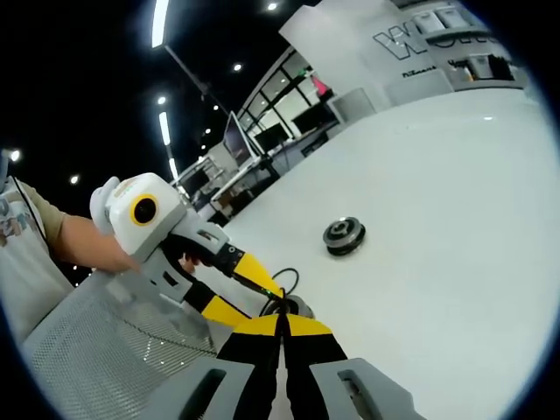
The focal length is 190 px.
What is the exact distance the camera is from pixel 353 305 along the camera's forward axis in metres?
0.123

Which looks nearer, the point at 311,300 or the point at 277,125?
the point at 311,300

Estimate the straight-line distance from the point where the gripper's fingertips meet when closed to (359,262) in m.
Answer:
0.076

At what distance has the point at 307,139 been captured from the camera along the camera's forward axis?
74.90 inches

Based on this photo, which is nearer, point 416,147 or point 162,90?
point 416,147

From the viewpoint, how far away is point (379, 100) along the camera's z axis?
64.32 inches

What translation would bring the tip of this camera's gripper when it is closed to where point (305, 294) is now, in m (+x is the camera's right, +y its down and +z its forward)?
(0.018, 0.005, 0.037)

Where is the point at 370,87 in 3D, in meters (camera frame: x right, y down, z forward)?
(1.058, -1.618, 1.580)

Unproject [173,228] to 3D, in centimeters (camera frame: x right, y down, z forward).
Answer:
(-10.8, 0.6, 16.3)

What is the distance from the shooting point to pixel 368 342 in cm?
9.1

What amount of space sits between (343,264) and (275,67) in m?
3.736

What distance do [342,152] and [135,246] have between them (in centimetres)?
53.9

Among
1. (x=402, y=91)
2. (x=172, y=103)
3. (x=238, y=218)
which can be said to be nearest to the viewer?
(x=238, y=218)

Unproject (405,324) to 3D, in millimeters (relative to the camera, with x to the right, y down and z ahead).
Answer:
(78, 64, 84)

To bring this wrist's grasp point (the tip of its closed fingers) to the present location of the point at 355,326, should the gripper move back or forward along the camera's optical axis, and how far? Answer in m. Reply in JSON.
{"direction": "back", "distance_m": 0.018}

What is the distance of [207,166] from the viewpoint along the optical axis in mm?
4208

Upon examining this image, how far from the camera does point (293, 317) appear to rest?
98 millimetres

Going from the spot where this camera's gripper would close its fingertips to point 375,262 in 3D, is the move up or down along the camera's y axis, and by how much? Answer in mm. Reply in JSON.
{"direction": "up", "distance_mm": 28}

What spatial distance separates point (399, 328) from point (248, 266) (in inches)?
4.80

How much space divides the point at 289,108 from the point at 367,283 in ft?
12.666

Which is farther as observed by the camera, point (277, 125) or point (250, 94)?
point (250, 94)

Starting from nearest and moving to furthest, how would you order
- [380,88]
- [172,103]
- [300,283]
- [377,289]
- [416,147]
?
1. [377,289]
2. [300,283]
3. [416,147]
4. [380,88]
5. [172,103]

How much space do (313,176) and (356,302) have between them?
390 mm

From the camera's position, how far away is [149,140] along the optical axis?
2465mm

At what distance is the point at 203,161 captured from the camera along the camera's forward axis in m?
4.204

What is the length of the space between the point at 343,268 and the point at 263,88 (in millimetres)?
4111

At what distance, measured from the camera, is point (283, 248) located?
259 millimetres
